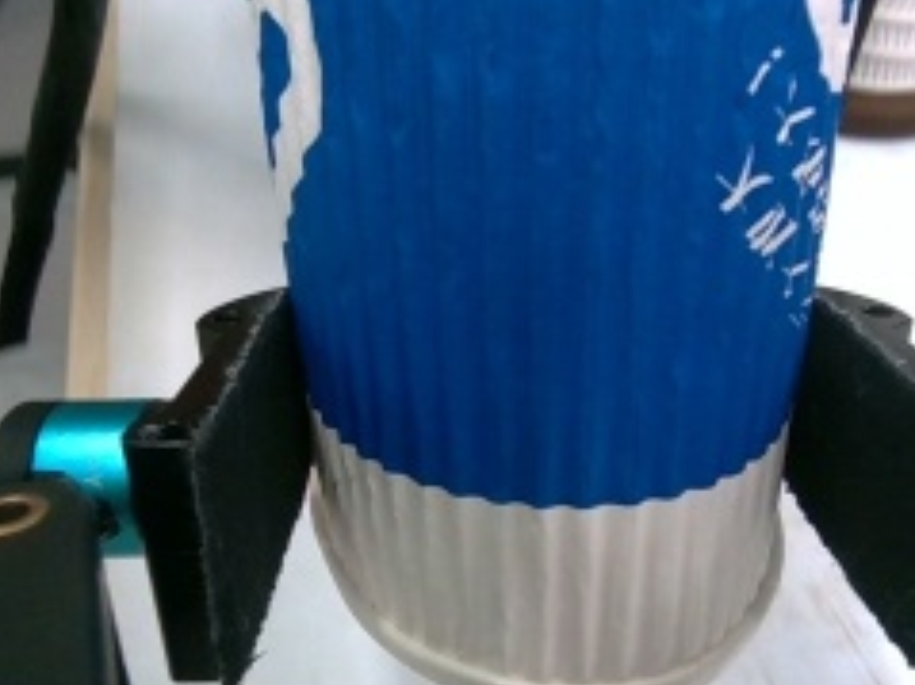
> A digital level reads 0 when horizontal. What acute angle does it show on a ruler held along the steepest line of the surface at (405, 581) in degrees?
Around 71 deg
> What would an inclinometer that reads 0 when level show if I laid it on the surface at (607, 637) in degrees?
Around 64 deg
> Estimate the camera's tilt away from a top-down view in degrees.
Around 45 deg
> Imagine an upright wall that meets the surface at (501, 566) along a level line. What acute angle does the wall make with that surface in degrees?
Around 28 deg
